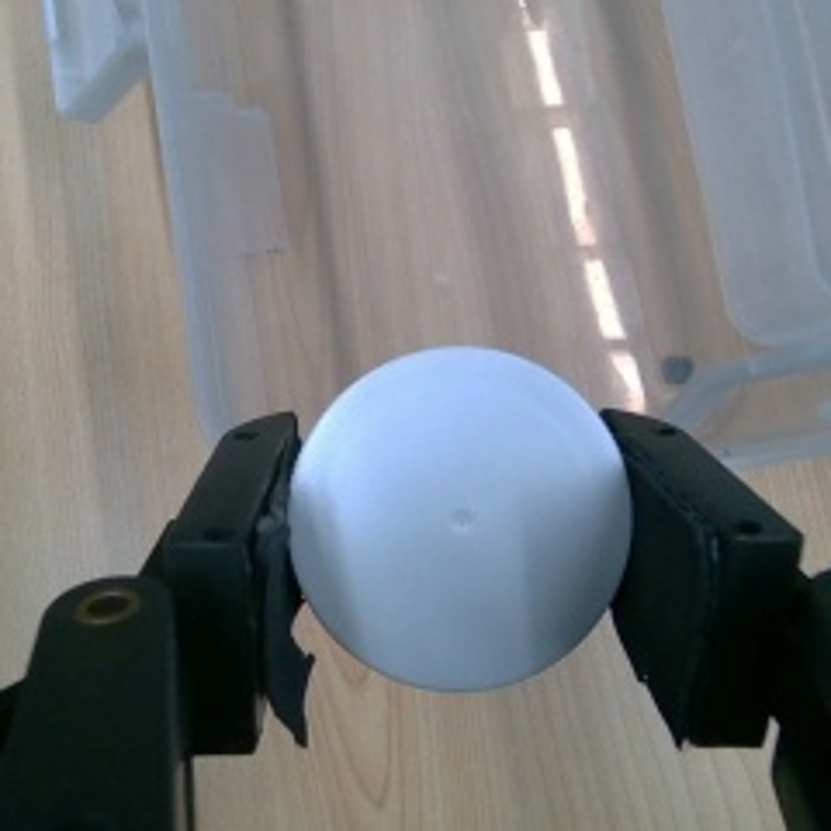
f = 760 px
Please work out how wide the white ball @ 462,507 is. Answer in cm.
About 3.9 cm, judging by the image.
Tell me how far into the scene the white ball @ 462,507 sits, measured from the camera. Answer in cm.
Depth: 8.6 cm.
